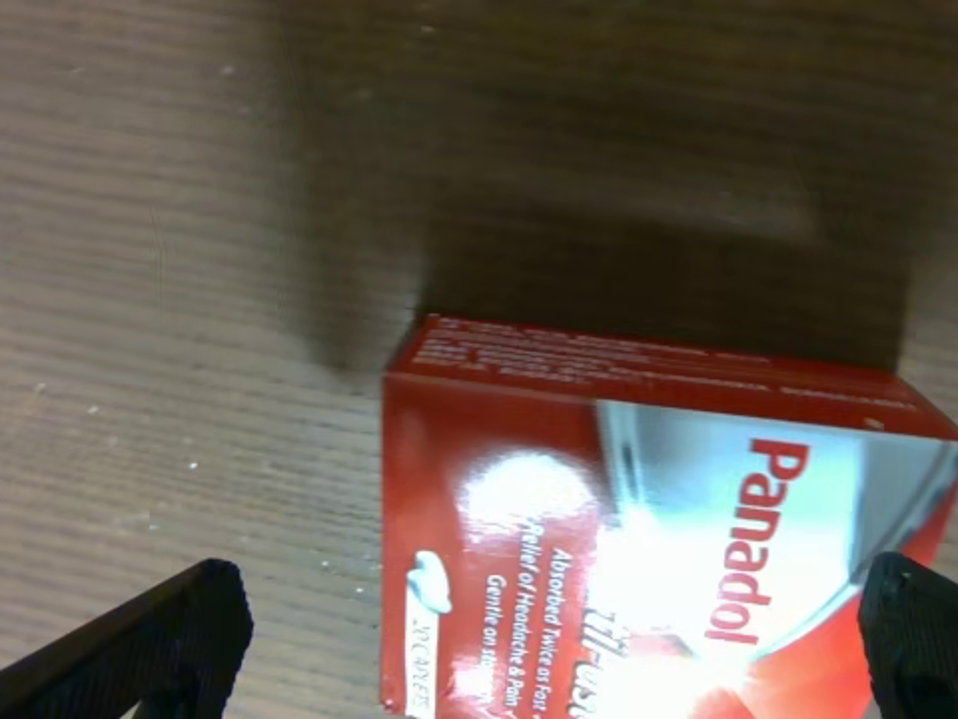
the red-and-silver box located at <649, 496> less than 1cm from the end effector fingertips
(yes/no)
No.
